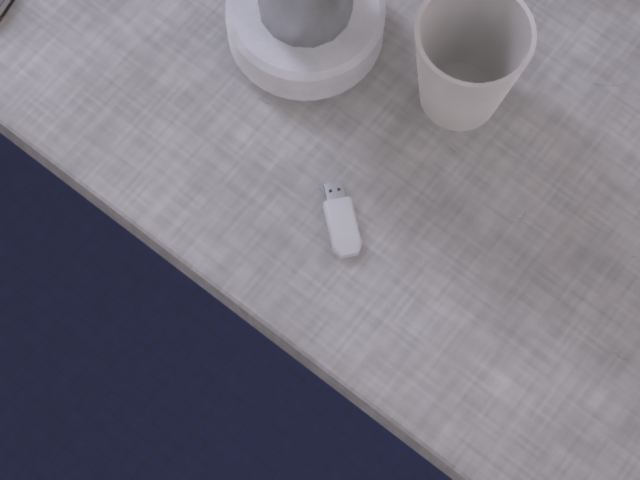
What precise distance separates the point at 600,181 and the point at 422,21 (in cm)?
15.6

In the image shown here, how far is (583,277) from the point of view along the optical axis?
0.73 meters

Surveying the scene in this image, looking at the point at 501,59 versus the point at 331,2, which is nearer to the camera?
the point at 331,2

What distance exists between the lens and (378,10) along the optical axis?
75.3 cm

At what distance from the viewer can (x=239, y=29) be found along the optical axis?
2.453ft

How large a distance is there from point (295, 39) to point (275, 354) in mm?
939

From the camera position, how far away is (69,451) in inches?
62.38

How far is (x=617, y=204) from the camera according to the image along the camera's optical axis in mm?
750

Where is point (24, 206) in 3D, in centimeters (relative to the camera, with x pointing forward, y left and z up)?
(169.8, 41.7, 4.7)

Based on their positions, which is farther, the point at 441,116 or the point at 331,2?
the point at 441,116

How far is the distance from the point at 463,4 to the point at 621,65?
0.419 ft

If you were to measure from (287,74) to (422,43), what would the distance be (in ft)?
0.28

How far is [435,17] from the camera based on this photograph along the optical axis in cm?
72.2

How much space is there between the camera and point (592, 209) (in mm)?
748

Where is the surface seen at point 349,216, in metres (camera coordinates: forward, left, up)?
(0.736, -0.018, 0.014)

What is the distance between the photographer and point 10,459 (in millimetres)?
1580
